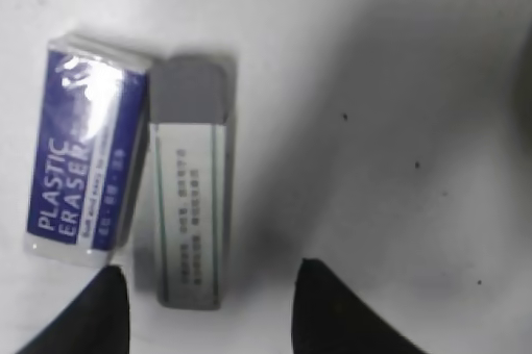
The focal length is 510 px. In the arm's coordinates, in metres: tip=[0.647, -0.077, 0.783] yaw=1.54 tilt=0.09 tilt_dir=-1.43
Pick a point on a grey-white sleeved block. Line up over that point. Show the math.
Grey-white sleeved block: pixel (191, 207)
Going straight down, the gripper lands at: (212, 304)
Offset right in the picture ≈ -0.004 m
Offset up in the picture ≈ 0.029 m
Picture right, in the arm's axes = (cos(yaw), sin(yaw)) = (cos(1.54), sin(1.54)) = (0.031, 1.000)
Picture up, in the arm's axes = (-sin(yaw), cos(yaw)) = (-1.000, 0.031)
Move = offset right * picture right + offset up * picture up = -0.004 * (0.031, 1.000) + 0.029 * (-1.000, 0.031) = (-0.029, -0.003) m
Target = tip + move = (0.647, -0.077) + (-0.029, -0.003) = (0.618, -0.080) m
Length of the move = sqrt((-0.029)^2 + (-0.003)^2) = 0.029 m
Lined up to begin with (within 0.02 m)? 0.029 >= 0.02, so no
